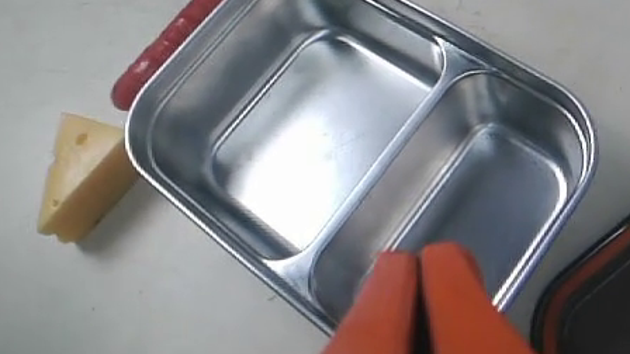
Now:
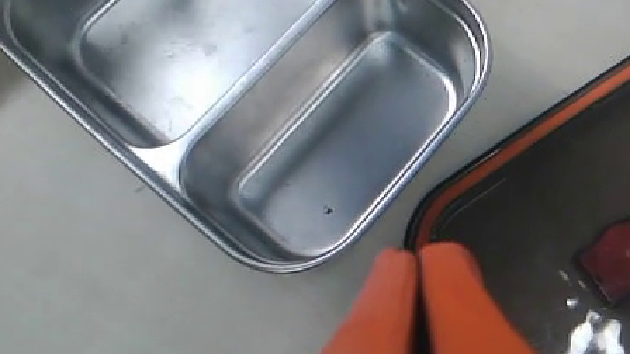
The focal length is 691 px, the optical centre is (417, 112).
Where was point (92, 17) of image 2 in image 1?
[220, 139]
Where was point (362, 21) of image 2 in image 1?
[465, 116]
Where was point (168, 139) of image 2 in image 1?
[297, 250]
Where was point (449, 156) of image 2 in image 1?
[566, 243]
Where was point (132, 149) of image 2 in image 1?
[266, 262]
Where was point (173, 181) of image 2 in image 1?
[304, 291]
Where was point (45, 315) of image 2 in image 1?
out of view
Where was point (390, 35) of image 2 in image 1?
[493, 127]
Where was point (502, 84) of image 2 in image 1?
[613, 166]
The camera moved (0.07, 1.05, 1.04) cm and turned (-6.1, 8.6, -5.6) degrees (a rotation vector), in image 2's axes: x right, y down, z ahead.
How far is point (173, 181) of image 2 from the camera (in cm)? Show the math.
Same point in image 1: (304, 291)
Lens distortion: small
With the camera's turn undone = (304, 291) rotated by (6.1, -8.6, 5.6) degrees = (184, 202)
Shift in y = 202 - 181 = 21 px
Pixels from centre = 202 - 112 = 90 px
Depth = (focal length × move down - pixels from centre × move ahead) / shift = (691 × 1.05 - 90 × 1.04) / 21 = (725.55 - 93.6) / 21 = 631.95 / 21 = 30.1 cm
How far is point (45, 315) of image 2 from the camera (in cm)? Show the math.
Same point in image 1: out of view, so can't triangulate
Depth ≈ 34.2 cm
